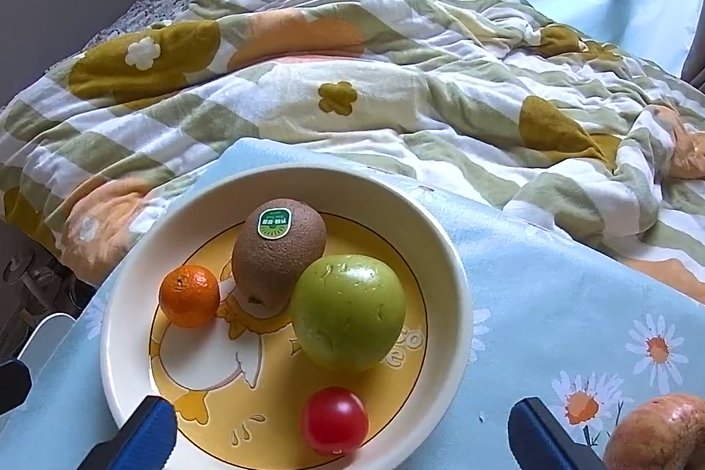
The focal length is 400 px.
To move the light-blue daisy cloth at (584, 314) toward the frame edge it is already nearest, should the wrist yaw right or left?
left
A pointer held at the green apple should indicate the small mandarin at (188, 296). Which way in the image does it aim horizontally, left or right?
left
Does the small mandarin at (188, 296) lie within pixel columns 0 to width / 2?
yes
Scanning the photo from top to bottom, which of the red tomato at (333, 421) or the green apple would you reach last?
the red tomato
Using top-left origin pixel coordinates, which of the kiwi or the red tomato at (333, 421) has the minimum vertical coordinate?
the kiwi
